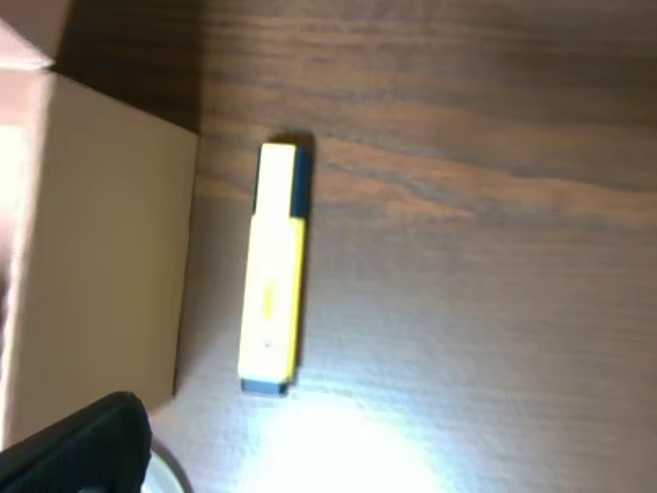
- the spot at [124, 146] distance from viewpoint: 21.6 cm
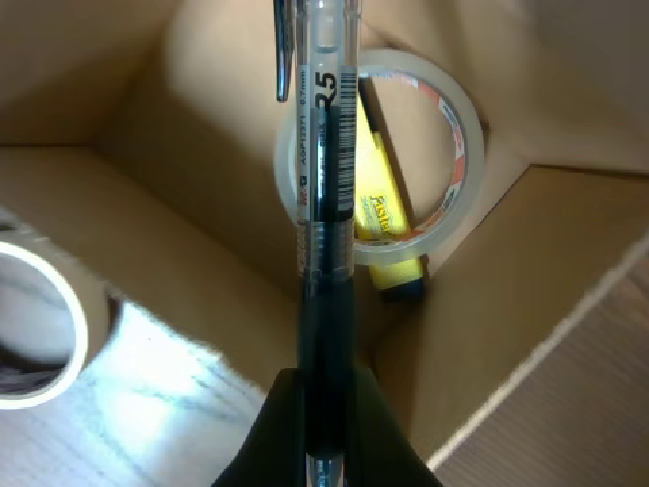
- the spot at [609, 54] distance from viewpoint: 12.0 cm
